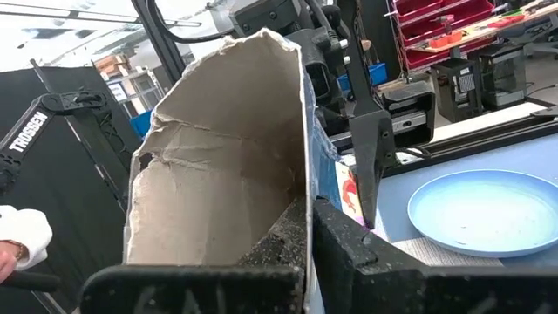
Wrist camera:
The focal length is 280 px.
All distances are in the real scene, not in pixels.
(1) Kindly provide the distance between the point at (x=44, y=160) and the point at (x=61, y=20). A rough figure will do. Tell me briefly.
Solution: About 2.3 m, straight-line.
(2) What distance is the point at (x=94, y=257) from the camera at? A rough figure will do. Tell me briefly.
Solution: Roughly 2.3 m.
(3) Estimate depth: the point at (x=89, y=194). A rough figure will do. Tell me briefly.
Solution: The camera is 2.4 m from the point at (x=89, y=194).
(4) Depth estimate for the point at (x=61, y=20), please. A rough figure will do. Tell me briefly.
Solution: 3.3 m, roughly.
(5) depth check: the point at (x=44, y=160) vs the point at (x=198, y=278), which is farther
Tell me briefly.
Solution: The point at (x=44, y=160), by depth.
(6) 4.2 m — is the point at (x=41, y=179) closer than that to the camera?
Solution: Yes
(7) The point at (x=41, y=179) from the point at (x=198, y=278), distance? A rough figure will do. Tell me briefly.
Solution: Approximately 2.7 m.
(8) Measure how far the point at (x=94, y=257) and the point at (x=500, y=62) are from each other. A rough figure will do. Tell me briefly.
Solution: About 3.9 m.
